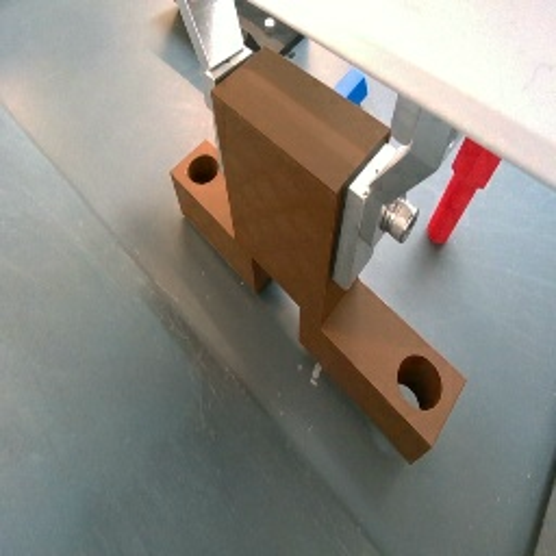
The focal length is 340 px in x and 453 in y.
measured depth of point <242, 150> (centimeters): 13.2
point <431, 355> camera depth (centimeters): 15.6
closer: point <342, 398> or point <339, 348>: point <339, 348>
